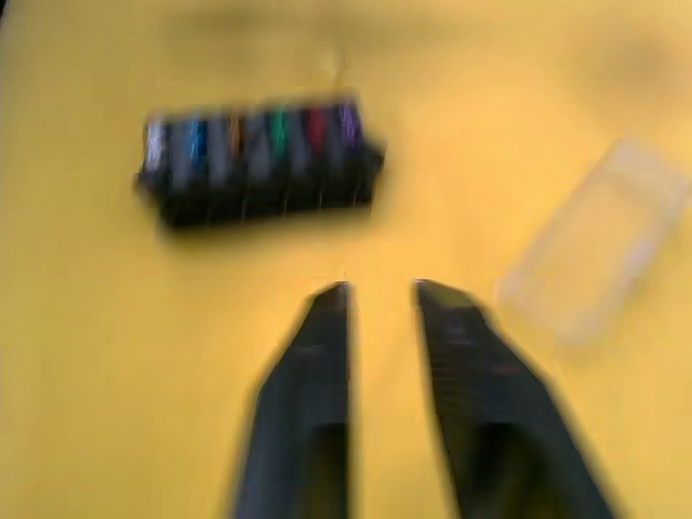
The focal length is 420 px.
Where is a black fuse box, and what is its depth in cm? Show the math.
Pixel: (234, 164)
Edges: (137, 175), (379, 150)
Apparent span = √((379 − 137)² + (175 − 150)²) = 243 px
Real span ≈ 10.9 cm
Distance = focal length × real span ÷ apparent span = 420 × 10.9 ÷ 243 = 18.8 cm
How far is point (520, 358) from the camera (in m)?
0.069
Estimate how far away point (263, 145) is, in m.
0.192
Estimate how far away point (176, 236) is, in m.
0.204
